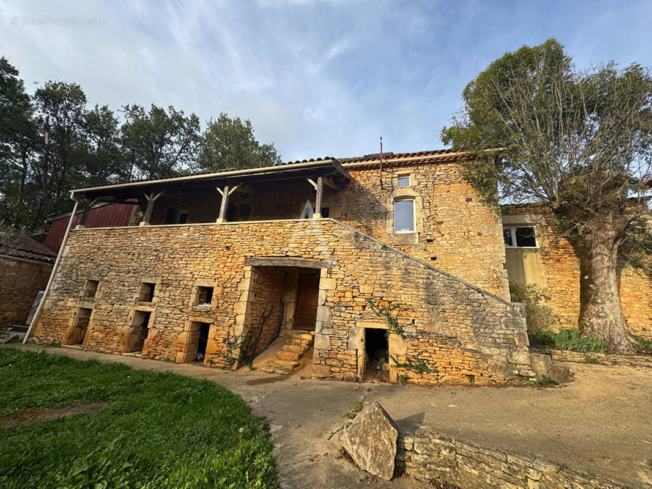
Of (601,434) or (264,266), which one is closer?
(601,434)

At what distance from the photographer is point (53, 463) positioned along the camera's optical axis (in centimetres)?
230

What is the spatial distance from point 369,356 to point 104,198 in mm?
13037

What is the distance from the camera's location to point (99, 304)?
8.70 meters

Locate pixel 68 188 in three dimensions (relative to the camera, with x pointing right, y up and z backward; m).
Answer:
(-18.50, 4.02, -17.30)

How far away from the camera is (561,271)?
863 centimetres

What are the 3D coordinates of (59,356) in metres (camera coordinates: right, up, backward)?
(-6.79, -2.85, -6.14)

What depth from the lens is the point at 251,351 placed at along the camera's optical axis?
286 inches

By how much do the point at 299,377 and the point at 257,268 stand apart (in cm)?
334

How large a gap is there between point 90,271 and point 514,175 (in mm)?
15815

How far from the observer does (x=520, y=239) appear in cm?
955

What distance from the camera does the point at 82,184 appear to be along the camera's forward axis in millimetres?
17438

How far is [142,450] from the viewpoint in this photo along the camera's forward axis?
2.57m

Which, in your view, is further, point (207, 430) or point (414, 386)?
point (414, 386)

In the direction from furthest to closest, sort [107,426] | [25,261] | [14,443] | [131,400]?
[25,261] → [131,400] → [107,426] → [14,443]

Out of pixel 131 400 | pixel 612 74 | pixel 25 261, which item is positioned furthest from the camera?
pixel 25 261

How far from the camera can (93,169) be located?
17375mm

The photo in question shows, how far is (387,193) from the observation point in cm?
915

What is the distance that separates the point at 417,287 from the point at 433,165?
5.42 metres

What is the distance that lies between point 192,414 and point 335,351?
329 centimetres

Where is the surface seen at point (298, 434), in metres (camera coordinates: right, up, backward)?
(-0.38, -2.65, -3.35)

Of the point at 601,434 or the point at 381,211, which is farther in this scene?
the point at 381,211

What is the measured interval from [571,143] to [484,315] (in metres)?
6.70
